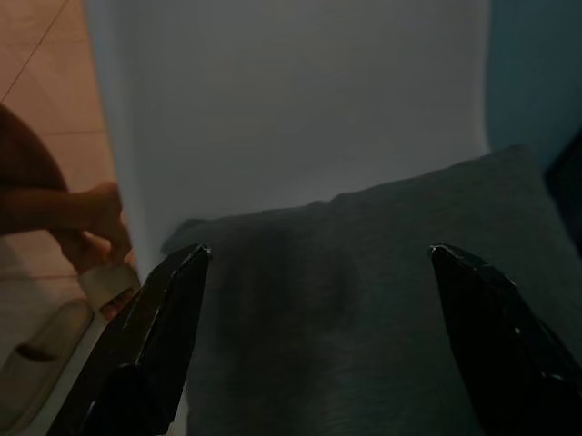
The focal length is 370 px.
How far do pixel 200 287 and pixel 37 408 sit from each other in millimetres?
887

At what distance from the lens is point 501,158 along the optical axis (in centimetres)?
38.5

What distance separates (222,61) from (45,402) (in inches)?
33.18

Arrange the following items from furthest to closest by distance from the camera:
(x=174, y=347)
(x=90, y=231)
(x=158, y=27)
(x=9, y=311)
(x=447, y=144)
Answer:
(x=9, y=311) → (x=90, y=231) → (x=447, y=144) → (x=158, y=27) → (x=174, y=347)

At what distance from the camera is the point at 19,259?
3.125 ft

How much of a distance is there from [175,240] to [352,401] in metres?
0.199

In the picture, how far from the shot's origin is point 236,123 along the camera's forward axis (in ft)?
1.003

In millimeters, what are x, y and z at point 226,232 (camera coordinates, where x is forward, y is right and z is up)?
(327, -59, -16)

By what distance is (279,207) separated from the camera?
1.171 ft

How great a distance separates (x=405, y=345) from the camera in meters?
0.271

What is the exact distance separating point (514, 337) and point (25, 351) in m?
0.974

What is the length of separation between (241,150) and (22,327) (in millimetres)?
848

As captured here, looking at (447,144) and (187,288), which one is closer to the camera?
(187,288)

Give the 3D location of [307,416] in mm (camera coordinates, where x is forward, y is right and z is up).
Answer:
(255, 11, -142)

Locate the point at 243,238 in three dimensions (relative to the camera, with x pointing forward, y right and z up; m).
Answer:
(0.320, -0.043, -0.020)

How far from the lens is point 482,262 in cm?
9.1

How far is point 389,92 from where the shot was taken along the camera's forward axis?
333mm

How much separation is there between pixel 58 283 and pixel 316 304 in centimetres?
88.0

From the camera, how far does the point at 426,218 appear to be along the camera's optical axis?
0.332 metres

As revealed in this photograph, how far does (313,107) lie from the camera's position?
0.319m

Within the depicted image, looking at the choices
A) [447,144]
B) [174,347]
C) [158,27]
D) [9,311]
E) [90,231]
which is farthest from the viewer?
[9,311]

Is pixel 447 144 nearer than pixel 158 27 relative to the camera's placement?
No

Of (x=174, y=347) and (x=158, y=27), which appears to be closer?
(x=174, y=347)
